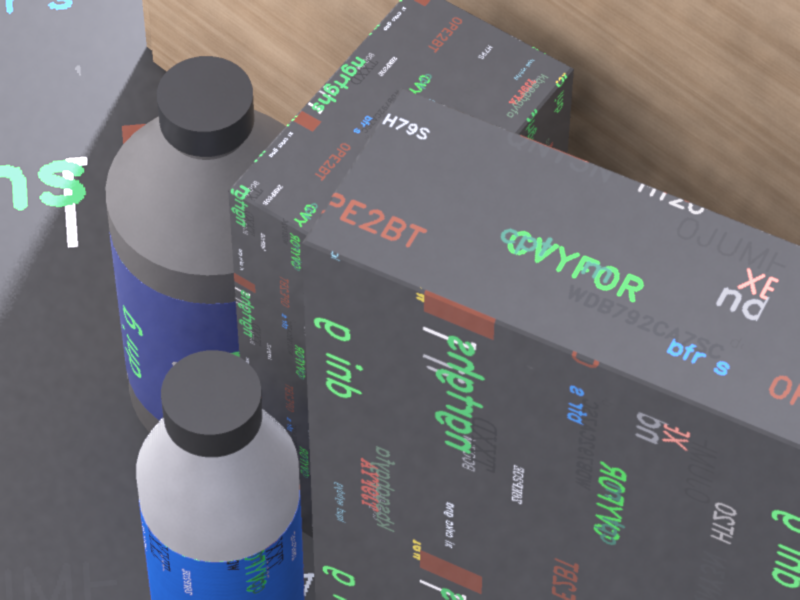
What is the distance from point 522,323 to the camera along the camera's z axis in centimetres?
80.0

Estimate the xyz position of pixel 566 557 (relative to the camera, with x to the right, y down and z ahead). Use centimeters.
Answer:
(4.5, 7.0, 87.4)

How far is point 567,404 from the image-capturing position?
0.814m

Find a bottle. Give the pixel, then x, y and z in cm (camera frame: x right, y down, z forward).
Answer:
(219,489), at (-5.5, 5.7, 97.6)

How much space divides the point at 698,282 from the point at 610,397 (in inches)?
1.44

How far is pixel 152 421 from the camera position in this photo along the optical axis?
1.116m

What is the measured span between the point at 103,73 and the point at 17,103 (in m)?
0.035

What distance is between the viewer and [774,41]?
924 mm

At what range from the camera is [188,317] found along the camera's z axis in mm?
1046

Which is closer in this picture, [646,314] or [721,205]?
[646,314]

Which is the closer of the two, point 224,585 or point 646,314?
point 646,314

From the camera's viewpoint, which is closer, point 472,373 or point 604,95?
point 472,373

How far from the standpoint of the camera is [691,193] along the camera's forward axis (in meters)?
1.008

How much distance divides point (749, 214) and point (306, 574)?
0.686 ft

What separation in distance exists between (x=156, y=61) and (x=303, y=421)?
226mm

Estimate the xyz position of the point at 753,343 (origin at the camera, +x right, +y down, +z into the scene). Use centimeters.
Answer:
(8.7, 1.1, 79.6)

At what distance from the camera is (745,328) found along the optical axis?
31.46 inches

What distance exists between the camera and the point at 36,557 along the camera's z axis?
1.096 m
